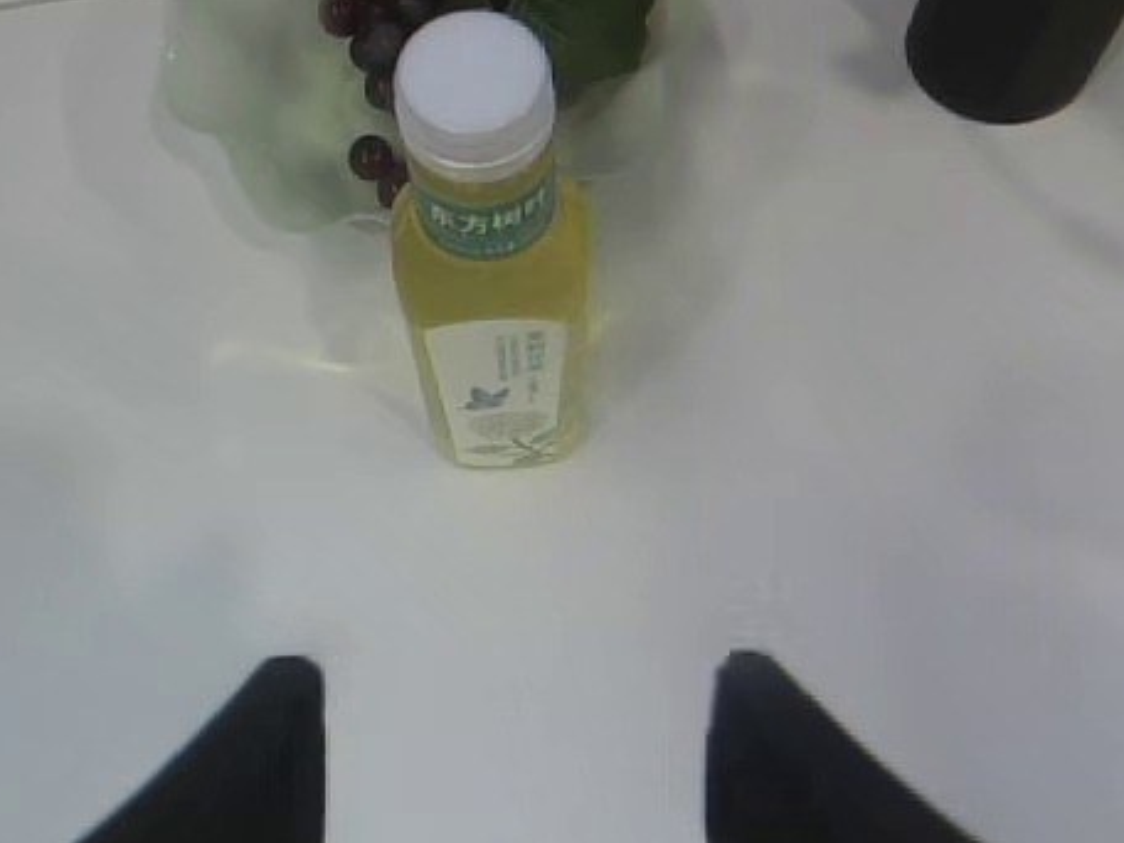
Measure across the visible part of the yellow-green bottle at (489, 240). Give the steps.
True size ~ 5.8 cm
Edges: (395, 240), (587, 240)
Apparent size = 587 - 395 = 192 px
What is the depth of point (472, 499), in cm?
47.2
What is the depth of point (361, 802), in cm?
42.8
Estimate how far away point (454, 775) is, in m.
0.430
